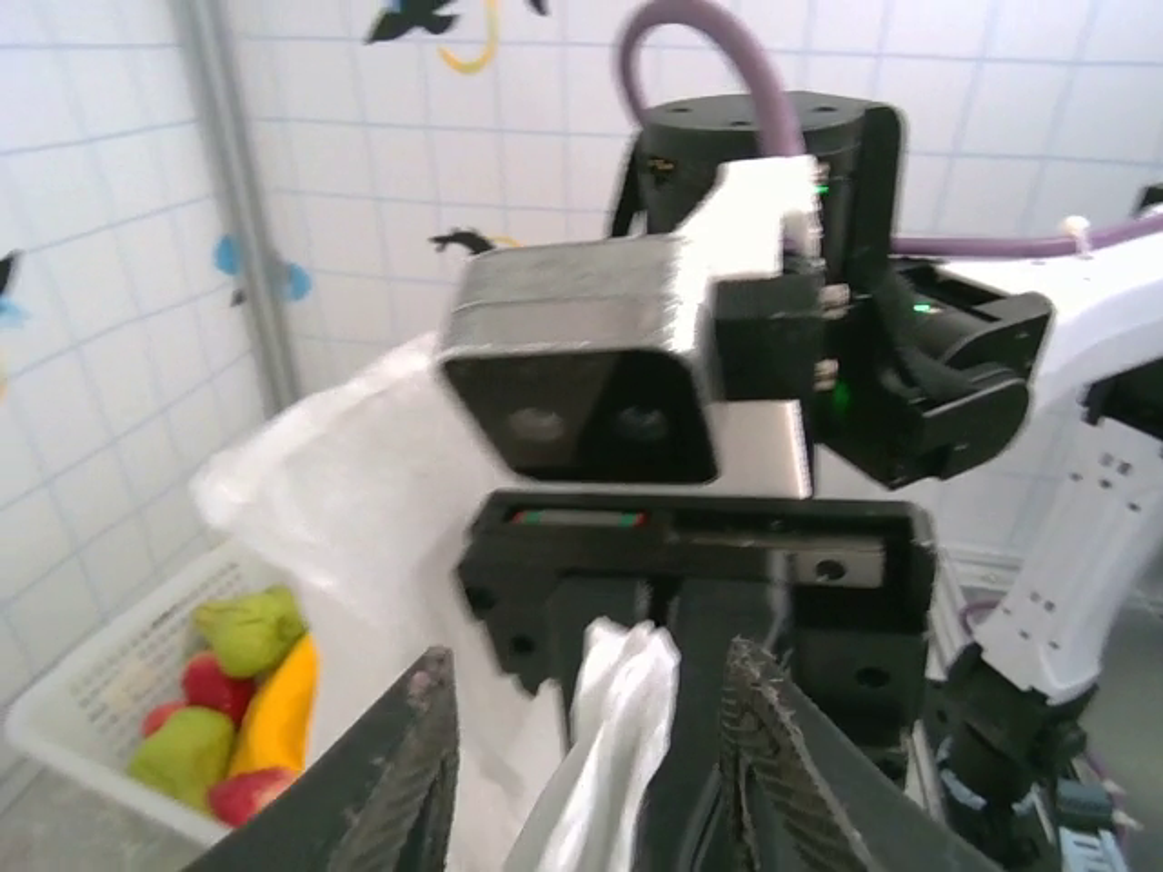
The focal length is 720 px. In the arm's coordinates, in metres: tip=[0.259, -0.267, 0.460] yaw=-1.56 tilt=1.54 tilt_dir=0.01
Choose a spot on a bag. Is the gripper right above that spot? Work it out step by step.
Bag: pixel (584, 822)
Going straight down, the gripper lands at: (587, 786)
Error right in the image ~ 0.000 m
Error up in the image ~ -0.003 m
Image right, in the arm's axes = (cos(yaw), sin(yaw)) = (cos(-1.56), sin(-1.56)) = (0.011, -1.000)
Image up, in the arm's axes = (-sin(yaw), cos(yaw)) = (1.000, 0.011)
Move = error right * image right + error up * image up = 0.000 * (0.011, -1.000) + (-0.003) * (1.000, 0.011) = (-0.003, 0.000) m
Target = tip + move = (0.259, -0.267) + (-0.003, 0.000) = (0.256, -0.267) m
Length of the move = sqrt((-0.003)**2 + 0.000**2) = 0.003 m
Lined up (within 0.02 m)? 0.003 < 0.02, so yes
